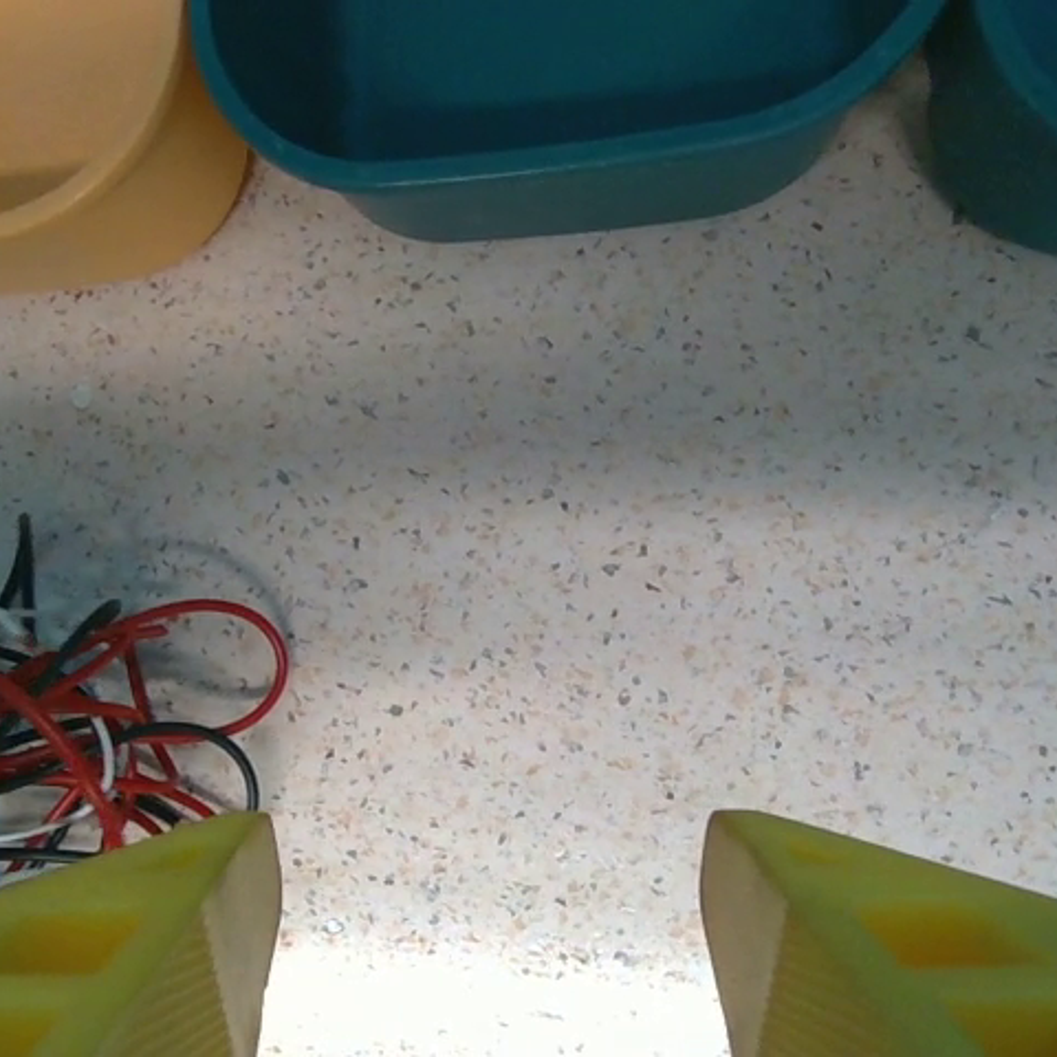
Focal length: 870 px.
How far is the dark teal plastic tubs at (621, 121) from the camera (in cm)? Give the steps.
Physical size ~ 13.0 cm
Endpoints: (230, 121), (842, 121)
Apparent size = 842 - 230 = 612 px
Depth = focal length * physical size / apparent size = 870 * 13.0 / 612 = 18.5 cm
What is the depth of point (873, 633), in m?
0.219
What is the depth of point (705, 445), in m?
0.230
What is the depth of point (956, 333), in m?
0.220
